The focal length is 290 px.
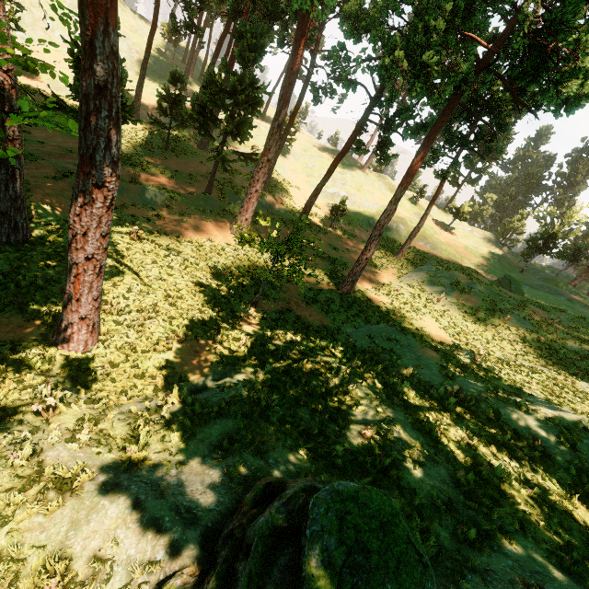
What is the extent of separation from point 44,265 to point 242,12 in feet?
76.4

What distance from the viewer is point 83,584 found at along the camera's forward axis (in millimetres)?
4289

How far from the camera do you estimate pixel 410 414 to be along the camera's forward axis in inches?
371

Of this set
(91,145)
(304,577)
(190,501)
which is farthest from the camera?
(91,145)

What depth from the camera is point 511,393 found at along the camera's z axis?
38.7 feet

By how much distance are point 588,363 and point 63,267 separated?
99.8 feet

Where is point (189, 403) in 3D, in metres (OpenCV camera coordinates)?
(-3.02, 3.12, 8.44)

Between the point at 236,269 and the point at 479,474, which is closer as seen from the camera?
the point at 479,474

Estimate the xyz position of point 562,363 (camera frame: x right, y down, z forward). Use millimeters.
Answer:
(17351, 4434, 19047)

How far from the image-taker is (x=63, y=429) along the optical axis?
6.72 metres

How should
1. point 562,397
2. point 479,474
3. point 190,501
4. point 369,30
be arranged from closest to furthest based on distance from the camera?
point 190,501
point 479,474
point 562,397
point 369,30

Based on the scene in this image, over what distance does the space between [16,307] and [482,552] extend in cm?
1460

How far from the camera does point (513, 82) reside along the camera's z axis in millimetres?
25375

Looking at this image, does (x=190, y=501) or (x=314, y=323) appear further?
(x=314, y=323)

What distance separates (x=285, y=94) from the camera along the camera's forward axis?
1678 cm

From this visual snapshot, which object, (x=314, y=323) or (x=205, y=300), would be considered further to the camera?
(x=314, y=323)

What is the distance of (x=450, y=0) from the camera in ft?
43.7

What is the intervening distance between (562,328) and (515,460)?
866 inches

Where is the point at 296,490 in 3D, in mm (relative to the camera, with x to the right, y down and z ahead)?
(34, 2888, 4328)

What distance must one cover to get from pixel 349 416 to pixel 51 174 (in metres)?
20.4

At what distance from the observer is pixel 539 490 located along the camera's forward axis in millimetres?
7535

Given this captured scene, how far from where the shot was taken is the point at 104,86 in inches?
245

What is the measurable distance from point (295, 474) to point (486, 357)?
14.4 metres
